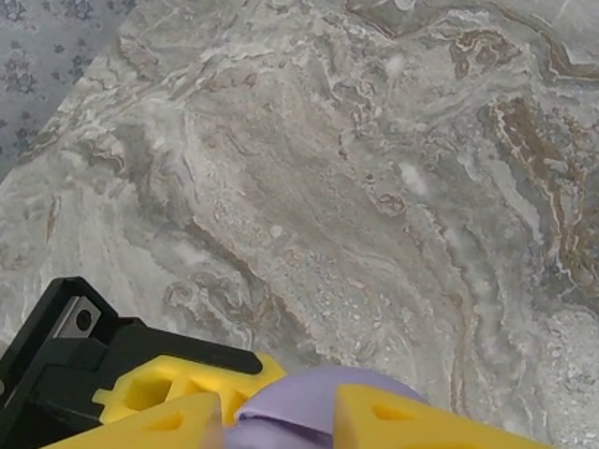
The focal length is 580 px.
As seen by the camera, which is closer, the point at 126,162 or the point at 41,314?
the point at 41,314

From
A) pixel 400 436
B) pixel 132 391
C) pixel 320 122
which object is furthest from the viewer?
pixel 320 122

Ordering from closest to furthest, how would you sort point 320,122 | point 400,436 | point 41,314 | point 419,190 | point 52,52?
1. point 400,436
2. point 41,314
3. point 419,190
4. point 320,122
5. point 52,52

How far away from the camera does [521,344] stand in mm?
358

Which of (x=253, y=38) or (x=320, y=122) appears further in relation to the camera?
(x=253, y=38)

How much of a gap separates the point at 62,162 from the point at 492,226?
451 millimetres

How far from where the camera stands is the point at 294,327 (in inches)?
16.66

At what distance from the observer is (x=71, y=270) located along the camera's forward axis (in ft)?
1.768

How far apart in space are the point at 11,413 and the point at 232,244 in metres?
0.334

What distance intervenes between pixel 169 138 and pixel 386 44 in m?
0.225

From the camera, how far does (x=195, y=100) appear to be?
0.565 meters

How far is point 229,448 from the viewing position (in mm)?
107

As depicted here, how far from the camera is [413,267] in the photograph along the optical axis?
1.329 feet

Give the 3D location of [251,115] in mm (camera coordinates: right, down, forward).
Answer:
(-44, -101, 526)

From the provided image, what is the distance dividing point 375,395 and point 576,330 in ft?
1.003

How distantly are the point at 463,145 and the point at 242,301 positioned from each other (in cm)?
20.4

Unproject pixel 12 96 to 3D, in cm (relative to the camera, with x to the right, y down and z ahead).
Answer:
(-34.8, -15.5, 66.9)

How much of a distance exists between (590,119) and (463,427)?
37.9 centimetres

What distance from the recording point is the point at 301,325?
42.2cm

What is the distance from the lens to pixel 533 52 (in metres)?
0.434

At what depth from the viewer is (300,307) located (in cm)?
42.8

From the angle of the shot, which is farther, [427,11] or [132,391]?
[427,11]

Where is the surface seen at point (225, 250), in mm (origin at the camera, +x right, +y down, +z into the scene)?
(-62, 21, 477)
